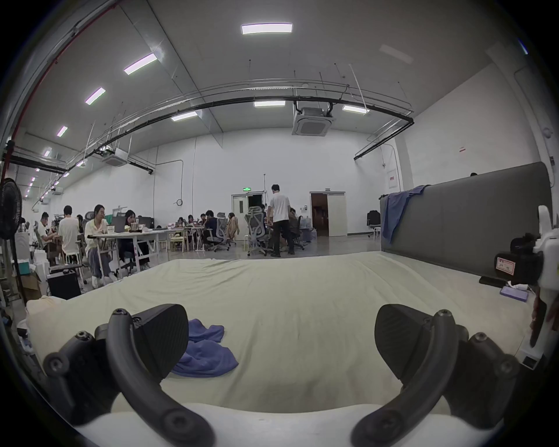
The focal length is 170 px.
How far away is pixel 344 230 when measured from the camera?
7.332 meters

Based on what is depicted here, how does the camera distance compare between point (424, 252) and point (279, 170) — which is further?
point (279, 170)

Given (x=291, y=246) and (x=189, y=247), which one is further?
(x=189, y=247)

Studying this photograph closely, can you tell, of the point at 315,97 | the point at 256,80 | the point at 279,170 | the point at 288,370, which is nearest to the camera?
the point at 288,370

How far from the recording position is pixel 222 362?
27.0 cm

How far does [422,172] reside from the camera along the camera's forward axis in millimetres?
5305

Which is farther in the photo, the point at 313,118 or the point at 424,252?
the point at 313,118

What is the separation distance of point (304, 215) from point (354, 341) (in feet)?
23.072

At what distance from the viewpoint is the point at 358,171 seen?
726.3 centimetres

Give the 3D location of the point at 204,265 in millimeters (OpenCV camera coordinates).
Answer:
(-573, 316, 1151)

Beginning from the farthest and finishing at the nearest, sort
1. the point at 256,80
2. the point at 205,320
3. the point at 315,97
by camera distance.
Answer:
the point at 256,80 → the point at 315,97 → the point at 205,320

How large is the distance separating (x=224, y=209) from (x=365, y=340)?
24.336ft

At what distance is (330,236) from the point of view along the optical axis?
7323 mm

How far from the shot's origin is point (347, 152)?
7.223 m

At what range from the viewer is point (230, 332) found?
405 millimetres

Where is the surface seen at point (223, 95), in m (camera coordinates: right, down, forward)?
(-1.923, -4.375, 4.349)

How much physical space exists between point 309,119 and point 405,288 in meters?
4.175

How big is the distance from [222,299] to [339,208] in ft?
24.248

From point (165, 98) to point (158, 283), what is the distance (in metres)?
6.358

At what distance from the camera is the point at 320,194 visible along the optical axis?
739.5 cm

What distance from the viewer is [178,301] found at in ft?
1.825

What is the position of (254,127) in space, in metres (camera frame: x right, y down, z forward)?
(-1.206, -4.589, 6.939)

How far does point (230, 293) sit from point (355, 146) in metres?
8.747
